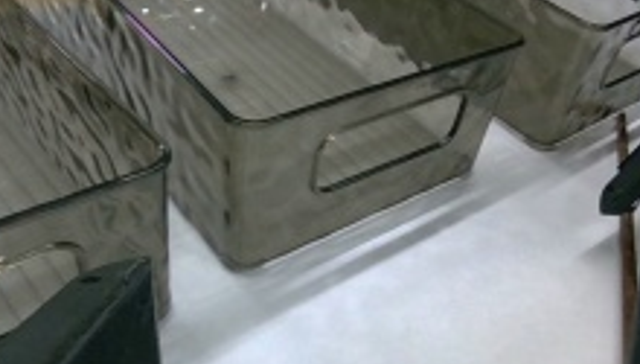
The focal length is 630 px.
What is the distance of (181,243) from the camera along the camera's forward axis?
272 millimetres

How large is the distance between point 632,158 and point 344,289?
143 mm

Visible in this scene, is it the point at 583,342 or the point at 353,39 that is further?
the point at 353,39

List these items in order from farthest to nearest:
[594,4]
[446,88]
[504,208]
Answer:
[594,4] → [504,208] → [446,88]

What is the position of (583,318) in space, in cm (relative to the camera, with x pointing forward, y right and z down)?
(26.6, 11.5, 6.0)

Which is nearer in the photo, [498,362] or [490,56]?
[498,362]

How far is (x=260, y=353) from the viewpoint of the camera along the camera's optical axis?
234 mm

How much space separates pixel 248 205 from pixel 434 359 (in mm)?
94

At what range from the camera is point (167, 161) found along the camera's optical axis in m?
0.195

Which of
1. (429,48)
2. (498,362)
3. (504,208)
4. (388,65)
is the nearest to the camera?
(498,362)

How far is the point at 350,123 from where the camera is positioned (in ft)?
0.799

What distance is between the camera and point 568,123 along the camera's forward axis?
1.163ft

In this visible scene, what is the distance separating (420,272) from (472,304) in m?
0.027

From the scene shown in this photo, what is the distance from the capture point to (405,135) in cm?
34.9

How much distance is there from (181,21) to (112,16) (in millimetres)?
146

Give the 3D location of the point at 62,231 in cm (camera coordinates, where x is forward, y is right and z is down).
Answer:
(18.1, -7.2, 1.4)

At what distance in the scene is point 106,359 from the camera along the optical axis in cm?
7.8

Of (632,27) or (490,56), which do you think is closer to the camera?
(490,56)

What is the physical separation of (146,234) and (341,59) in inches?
8.95

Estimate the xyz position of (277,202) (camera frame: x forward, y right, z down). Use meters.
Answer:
(0.246, -0.016, 0.008)

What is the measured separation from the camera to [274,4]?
0.444m

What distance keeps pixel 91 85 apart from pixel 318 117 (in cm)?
7.9

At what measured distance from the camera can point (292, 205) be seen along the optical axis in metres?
0.252
